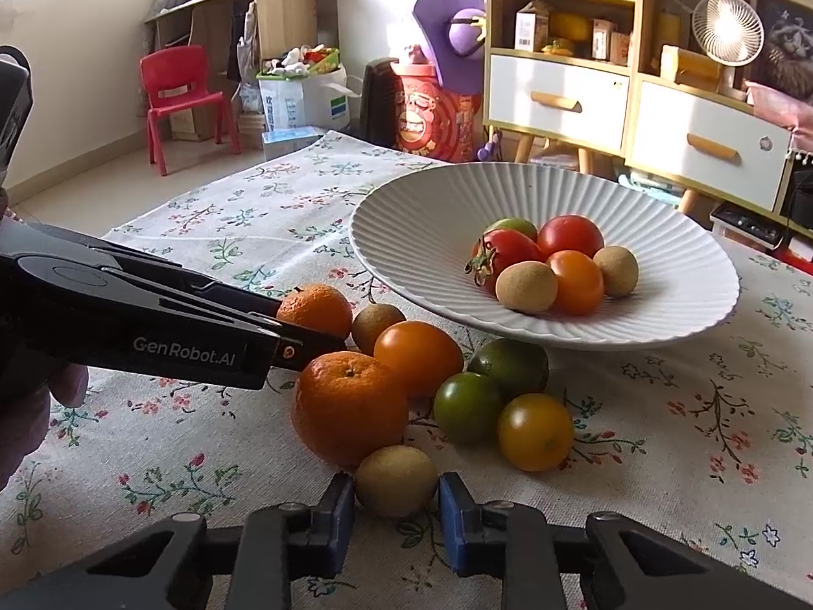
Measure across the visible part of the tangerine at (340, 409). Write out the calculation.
Real size ≈ 4.0 cm
Edges: (296, 432), (398, 380)
Apparent size = √((398 − 296)² + (432 − 380)²) = 114 px
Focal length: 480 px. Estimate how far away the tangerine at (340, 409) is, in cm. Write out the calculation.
Distance = focal length × real size / apparent size = 480 × 4.0 / 114 = 16.8 cm
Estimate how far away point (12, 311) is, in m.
0.103
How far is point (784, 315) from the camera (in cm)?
24.3
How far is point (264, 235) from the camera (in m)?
0.323
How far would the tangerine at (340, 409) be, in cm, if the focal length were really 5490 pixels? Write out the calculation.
Distance = focal length × real size / apparent size = 5490 × 4.0 / 114 = 192.6 cm
